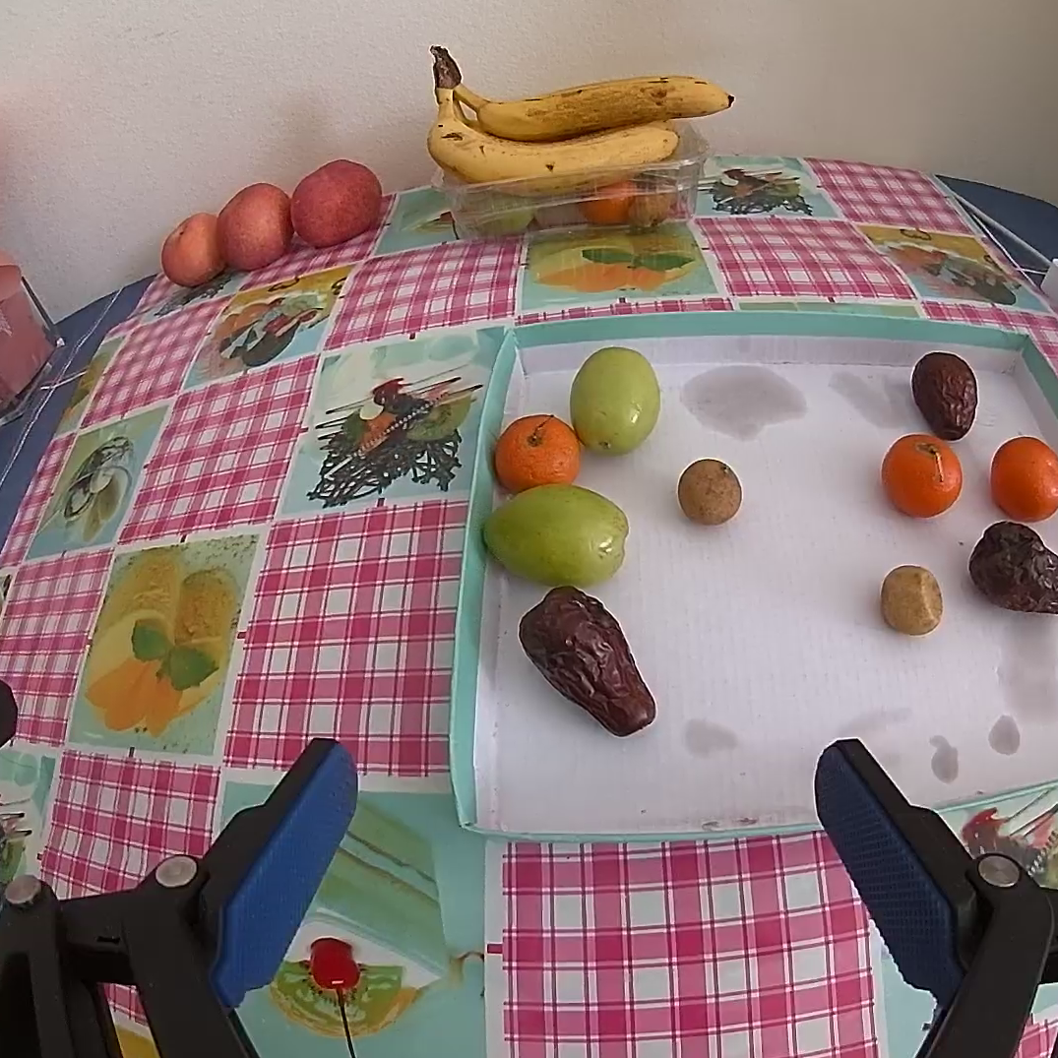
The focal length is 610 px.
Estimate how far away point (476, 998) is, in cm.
16.3
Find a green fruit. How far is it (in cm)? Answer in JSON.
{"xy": [554, 535], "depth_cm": 21.2}
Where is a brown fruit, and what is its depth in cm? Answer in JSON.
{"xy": [942, 380], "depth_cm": 23.7}
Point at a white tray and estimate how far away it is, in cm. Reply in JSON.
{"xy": [768, 655], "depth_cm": 21.2}
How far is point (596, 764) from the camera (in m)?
0.20
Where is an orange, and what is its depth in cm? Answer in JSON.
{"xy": [920, 473], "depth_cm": 21.3}
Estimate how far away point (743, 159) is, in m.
0.42
